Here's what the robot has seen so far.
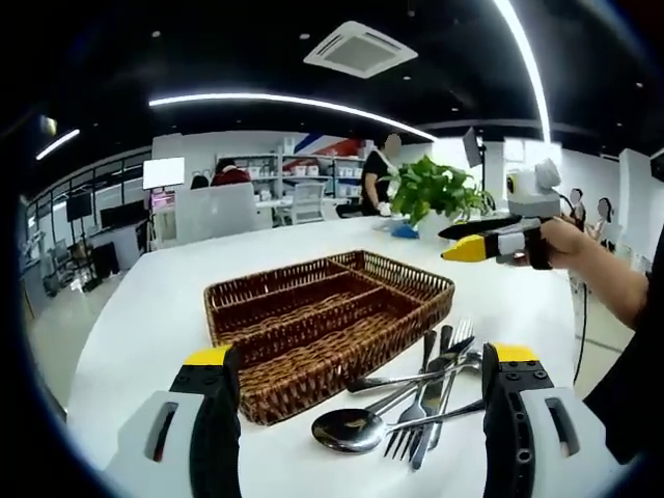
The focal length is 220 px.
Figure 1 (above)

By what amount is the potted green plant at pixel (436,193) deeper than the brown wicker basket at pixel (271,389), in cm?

51.7 cm

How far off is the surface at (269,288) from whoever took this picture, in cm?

37.2 cm

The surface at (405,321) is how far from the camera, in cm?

24.1 cm

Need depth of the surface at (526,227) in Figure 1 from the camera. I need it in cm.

19.1 cm

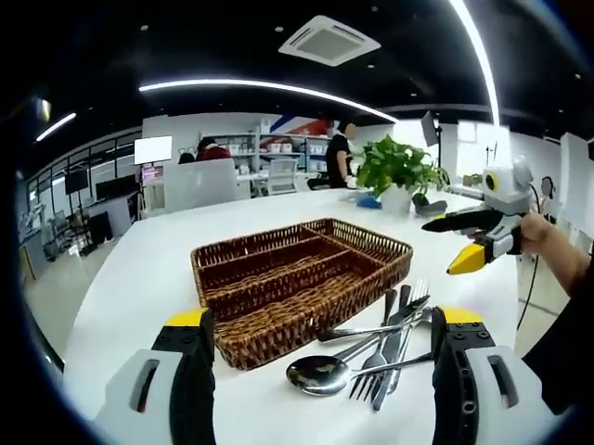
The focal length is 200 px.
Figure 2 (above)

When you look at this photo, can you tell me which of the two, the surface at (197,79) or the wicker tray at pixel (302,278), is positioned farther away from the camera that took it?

the surface at (197,79)

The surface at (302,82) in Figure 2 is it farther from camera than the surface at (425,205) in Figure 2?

yes

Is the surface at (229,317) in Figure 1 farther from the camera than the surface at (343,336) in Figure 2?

yes

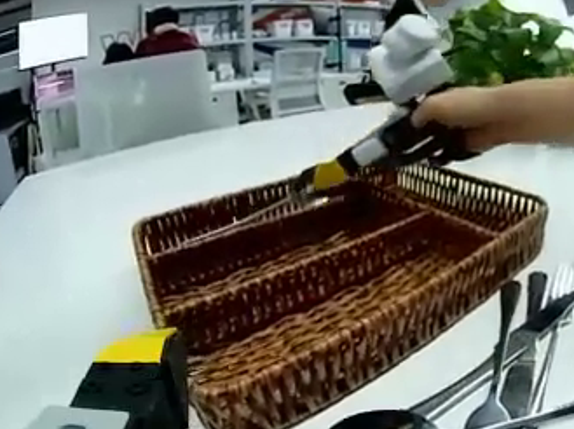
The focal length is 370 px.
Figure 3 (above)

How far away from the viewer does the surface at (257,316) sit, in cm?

26.0 cm

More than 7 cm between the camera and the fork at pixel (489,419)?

yes

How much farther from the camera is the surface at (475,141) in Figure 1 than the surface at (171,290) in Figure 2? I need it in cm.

120.5 cm

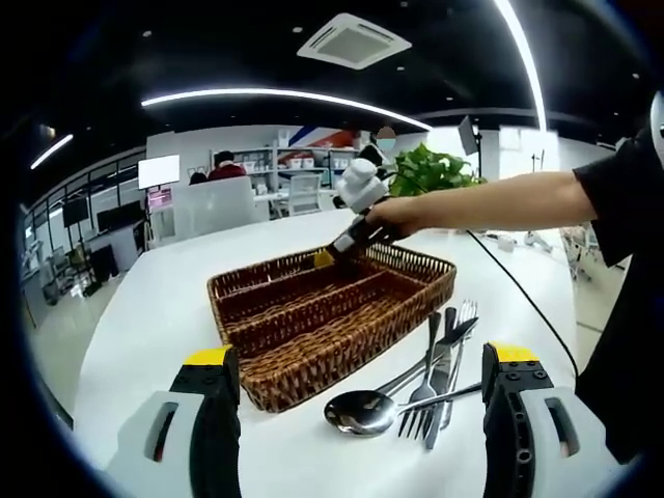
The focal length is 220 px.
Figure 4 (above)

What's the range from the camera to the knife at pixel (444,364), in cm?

20.8 cm

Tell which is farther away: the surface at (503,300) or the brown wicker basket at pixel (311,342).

the surface at (503,300)

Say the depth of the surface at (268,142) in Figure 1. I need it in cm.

363.4 cm

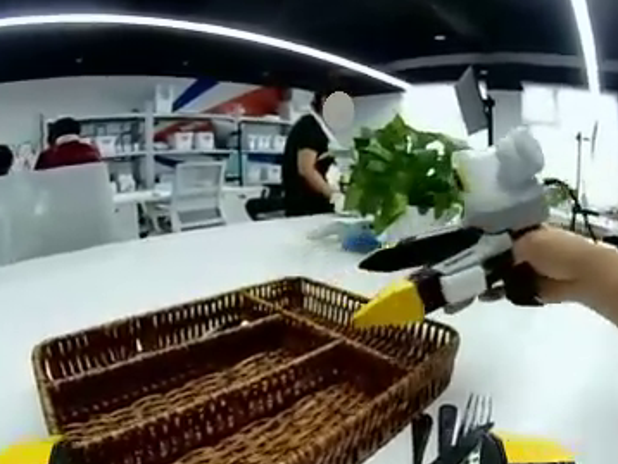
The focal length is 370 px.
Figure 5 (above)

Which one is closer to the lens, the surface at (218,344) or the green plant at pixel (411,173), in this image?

the surface at (218,344)

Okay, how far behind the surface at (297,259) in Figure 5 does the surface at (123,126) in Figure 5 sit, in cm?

276.8 cm

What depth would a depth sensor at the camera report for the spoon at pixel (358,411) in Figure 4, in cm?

14.4 cm

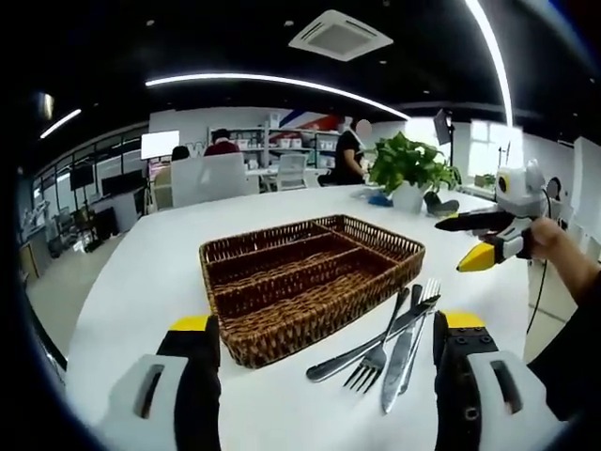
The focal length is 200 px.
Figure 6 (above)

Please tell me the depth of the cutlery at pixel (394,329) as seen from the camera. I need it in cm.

21.3 cm

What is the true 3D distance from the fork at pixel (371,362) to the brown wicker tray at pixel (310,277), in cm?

14.9 cm

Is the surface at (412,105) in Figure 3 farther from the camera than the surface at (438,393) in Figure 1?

yes

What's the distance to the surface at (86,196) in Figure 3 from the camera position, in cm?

63.2 cm

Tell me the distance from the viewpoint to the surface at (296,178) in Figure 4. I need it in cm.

233.4 cm

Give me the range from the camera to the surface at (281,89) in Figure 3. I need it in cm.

243.2 cm

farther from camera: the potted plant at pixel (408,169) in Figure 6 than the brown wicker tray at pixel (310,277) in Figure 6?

yes

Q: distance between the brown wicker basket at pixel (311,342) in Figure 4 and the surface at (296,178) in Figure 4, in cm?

238.2 cm

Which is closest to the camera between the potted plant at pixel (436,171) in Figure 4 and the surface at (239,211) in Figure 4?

the potted plant at pixel (436,171) in Figure 4

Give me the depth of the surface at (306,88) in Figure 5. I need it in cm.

494.5 cm

